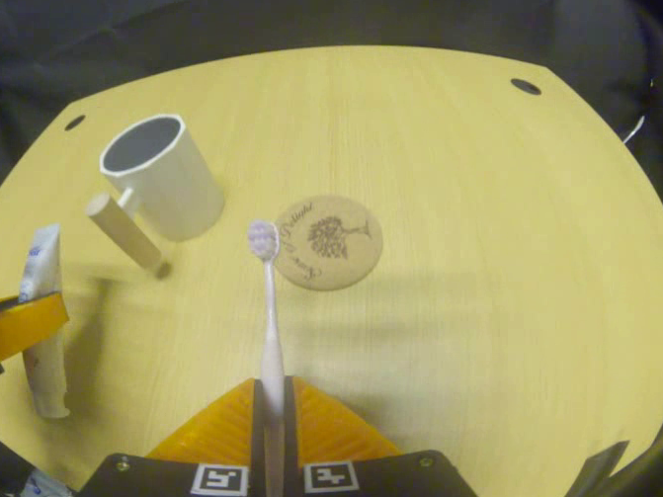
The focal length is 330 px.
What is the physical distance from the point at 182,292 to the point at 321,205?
15.3 centimetres

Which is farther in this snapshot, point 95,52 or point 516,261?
point 95,52

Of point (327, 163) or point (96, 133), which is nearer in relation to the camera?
point (327, 163)

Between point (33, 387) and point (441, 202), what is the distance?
0.395 metres

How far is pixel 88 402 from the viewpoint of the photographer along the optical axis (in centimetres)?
18.2

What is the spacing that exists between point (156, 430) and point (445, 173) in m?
0.372

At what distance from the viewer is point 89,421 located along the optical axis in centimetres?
17.2

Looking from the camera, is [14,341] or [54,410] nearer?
[14,341]

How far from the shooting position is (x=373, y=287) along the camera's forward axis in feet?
0.799

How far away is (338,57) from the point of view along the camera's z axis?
487mm

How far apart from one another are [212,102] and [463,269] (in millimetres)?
448

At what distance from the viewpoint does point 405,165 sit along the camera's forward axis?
0.318m

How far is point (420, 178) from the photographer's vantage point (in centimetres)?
30.6

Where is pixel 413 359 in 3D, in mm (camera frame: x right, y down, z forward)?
(62, 88, 210)

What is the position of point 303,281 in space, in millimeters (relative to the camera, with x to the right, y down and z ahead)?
(-21, 29, 246)

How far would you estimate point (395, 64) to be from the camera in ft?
1.533

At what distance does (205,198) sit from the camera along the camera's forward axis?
0.257 metres
